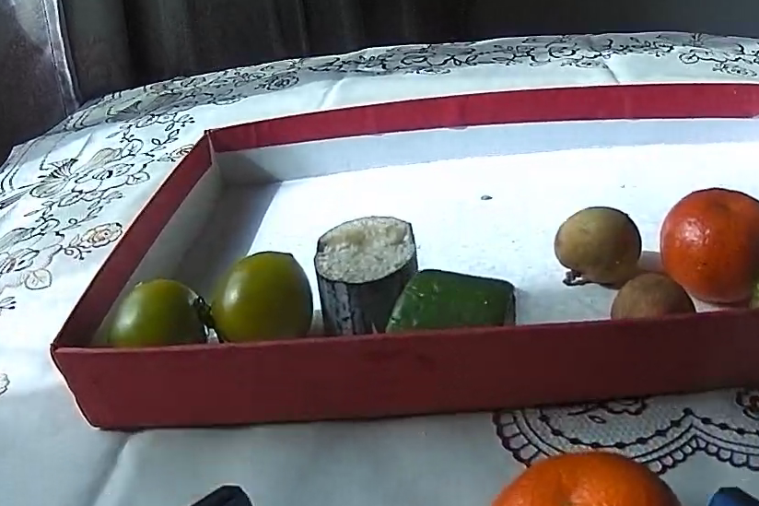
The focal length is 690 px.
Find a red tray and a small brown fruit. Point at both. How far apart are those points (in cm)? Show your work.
Red tray: at (738, 347), depth ≈ 18.7 cm
Small brown fruit: at (646, 293), depth ≈ 20.5 cm
Gap in the image plane ≈ 2.8 cm
Depth gap = 20.5 - 18.7 = 1.8 cm
Distance = √(gap in the image plane² + depth gap²) = √(2.8² + 1.8²) = 3.3 cm
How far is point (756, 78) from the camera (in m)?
0.469
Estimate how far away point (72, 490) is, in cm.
18.1
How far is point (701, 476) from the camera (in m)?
0.178
